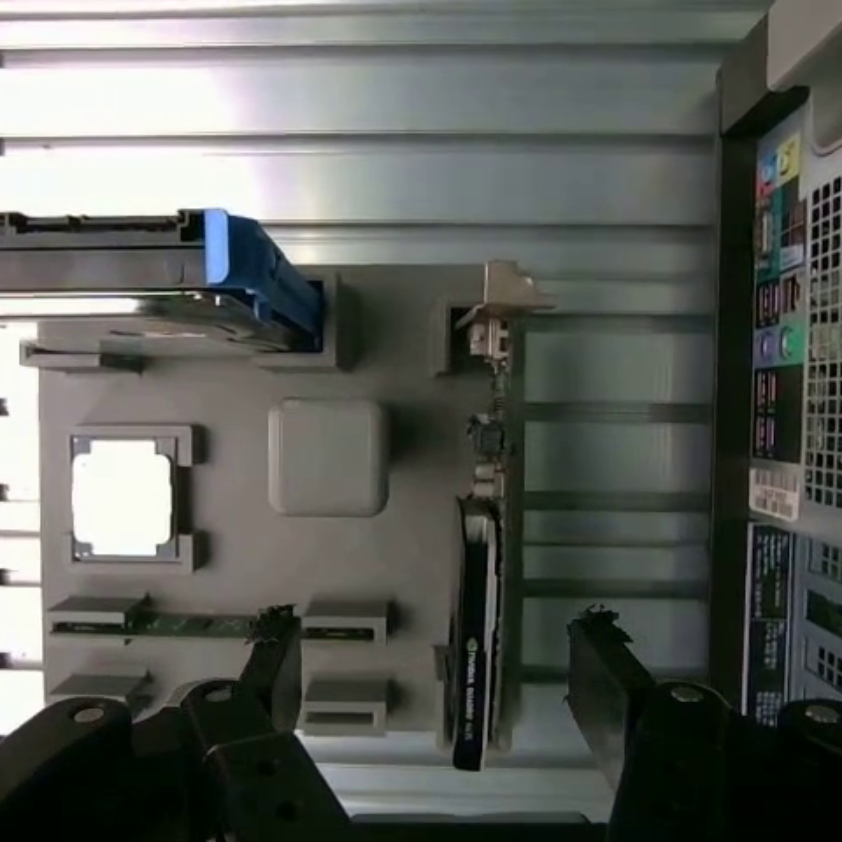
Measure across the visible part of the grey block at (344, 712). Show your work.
Real span ≈ 2.4 cm
Edge pixels: (344, 679), (344, 735)
Span in pixels = 735 − 679 = 56 px
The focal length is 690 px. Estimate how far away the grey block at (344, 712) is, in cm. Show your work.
Depth = focal length × real span ÷ span in pixels = 690 × 2.4 ÷ 56 = 29.6 cm
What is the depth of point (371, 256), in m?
0.310
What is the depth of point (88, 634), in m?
0.285
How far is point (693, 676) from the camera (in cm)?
30.8
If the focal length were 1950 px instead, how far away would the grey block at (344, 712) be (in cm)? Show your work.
Depth = focal length × real span ÷ span in pixels = 1950 × 2.4 ÷ 56 = 83.6 cm
